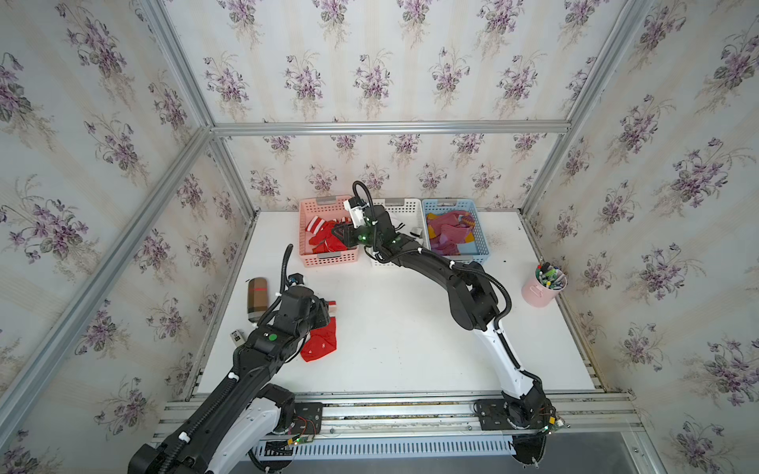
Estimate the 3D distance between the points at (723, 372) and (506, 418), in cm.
43.9
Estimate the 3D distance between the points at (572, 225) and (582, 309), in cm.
28.2
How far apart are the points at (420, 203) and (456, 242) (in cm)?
21.4
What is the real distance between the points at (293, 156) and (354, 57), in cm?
39.5
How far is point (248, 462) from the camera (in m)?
0.68
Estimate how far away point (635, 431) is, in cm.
73.2
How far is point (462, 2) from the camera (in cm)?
75.0
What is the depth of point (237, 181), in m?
1.10
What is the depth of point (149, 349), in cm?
71.1
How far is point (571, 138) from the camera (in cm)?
97.8
